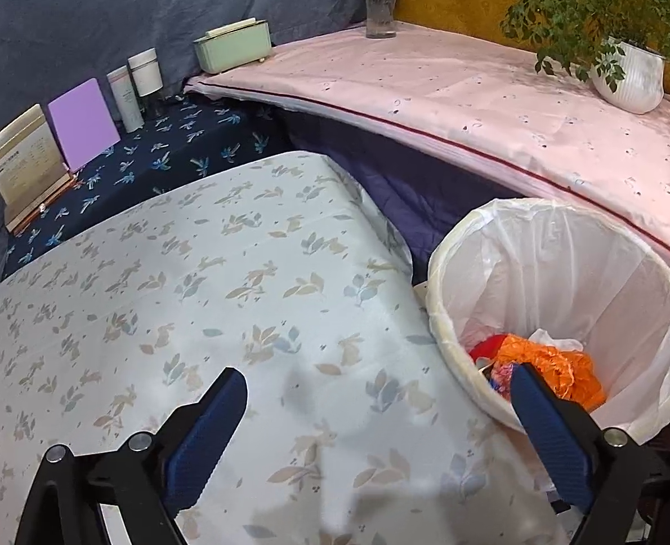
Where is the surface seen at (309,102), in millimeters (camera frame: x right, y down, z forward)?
(-47, -270, 509)

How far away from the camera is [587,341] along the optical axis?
12.85 inches

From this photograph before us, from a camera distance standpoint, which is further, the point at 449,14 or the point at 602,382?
the point at 449,14

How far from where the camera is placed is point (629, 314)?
260 millimetres

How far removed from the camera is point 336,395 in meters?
0.212

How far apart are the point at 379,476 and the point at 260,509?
0.075 meters

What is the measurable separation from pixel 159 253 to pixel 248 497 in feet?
0.870

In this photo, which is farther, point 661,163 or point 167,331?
point 661,163

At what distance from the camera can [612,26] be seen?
37.5 cm

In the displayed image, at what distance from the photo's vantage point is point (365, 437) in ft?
0.627

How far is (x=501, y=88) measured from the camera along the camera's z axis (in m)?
0.481

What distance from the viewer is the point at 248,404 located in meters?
0.217

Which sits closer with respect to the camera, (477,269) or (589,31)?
(477,269)

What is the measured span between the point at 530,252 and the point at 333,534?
12.97 inches

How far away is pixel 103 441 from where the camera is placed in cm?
20.4

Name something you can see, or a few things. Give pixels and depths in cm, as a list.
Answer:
- table [150,309]: 29.1 cm
- crumpled orange wrapper [561,359]: 29.1 cm
- round trash bin [651,286]: 22.9 cm

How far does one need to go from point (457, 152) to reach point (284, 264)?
9.23 inches

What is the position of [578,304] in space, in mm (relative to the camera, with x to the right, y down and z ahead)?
(284, 39, 333)
